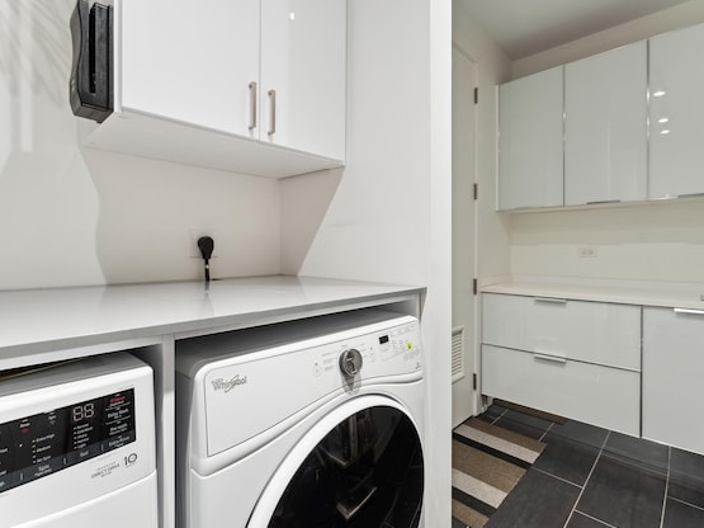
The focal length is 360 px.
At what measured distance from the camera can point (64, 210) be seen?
1152 mm

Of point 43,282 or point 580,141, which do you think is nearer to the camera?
point 43,282

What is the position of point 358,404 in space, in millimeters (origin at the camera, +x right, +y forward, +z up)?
(17, 844, -329)

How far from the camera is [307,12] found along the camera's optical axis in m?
1.22

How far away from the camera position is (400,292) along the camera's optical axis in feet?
3.52

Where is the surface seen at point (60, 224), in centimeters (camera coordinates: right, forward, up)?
(-90, 115, 12)

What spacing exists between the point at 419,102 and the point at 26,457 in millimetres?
1206

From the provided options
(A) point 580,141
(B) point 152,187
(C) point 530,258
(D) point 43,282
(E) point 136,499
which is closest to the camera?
(E) point 136,499

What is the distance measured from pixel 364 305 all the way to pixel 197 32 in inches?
33.7

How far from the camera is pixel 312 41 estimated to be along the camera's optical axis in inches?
48.7

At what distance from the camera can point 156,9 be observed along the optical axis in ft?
2.92

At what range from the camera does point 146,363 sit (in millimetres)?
640

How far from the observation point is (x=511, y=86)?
8.24ft

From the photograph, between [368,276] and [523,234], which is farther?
[523,234]

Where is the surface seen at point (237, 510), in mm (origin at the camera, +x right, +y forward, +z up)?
(-195, 631, -426)

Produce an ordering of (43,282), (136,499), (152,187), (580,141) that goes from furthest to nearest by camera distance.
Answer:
1. (580,141)
2. (152,187)
3. (43,282)
4. (136,499)

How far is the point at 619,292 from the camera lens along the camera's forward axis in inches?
82.0

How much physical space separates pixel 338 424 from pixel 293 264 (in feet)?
3.15

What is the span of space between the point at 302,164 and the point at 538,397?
1.98 m

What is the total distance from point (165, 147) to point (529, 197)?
7.39ft

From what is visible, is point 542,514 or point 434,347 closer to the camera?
point 434,347

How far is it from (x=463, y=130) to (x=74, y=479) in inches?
96.6

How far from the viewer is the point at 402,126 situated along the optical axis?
3.94 feet
